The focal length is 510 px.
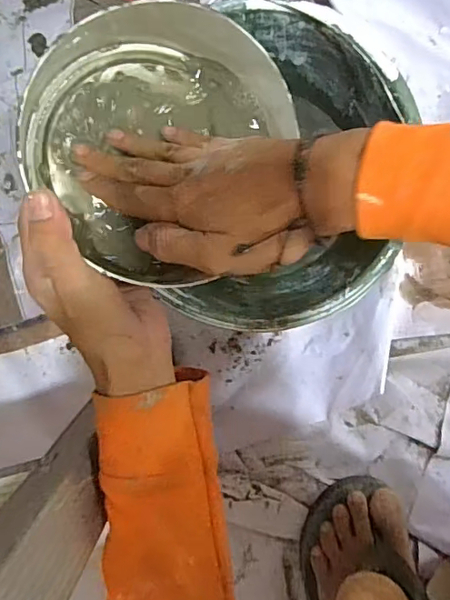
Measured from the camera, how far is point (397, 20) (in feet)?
1.528

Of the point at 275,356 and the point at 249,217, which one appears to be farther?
the point at 275,356

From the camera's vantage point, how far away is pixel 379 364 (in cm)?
46.4

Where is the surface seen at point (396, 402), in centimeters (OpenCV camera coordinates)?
(17.3, 9.8, 53.1)

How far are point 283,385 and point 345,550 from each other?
16.0 cm

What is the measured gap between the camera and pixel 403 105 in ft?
1.140

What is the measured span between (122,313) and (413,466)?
14.55 inches

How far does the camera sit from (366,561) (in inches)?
20.25

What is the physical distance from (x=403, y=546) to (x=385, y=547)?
0.015m

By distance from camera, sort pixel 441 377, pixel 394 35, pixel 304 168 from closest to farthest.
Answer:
pixel 304 168
pixel 394 35
pixel 441 377

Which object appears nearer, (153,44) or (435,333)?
(153,44)

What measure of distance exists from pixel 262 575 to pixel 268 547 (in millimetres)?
28

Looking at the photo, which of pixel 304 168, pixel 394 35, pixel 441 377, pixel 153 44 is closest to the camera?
pixel 304 168

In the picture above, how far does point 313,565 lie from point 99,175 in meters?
0.423

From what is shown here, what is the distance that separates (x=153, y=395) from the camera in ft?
1.066

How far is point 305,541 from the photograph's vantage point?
1.789 ft

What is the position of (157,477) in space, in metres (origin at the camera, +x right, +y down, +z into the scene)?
(-0.040, 0.104, 0.327)

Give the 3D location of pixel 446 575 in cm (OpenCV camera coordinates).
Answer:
(21.6, 26.1, 54.1)

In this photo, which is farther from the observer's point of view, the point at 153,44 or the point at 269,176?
the point at 153,44

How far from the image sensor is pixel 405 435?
1.754 feet

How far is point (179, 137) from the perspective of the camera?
346 mm

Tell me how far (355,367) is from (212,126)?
0.849ft

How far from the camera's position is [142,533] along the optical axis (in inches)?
12.90
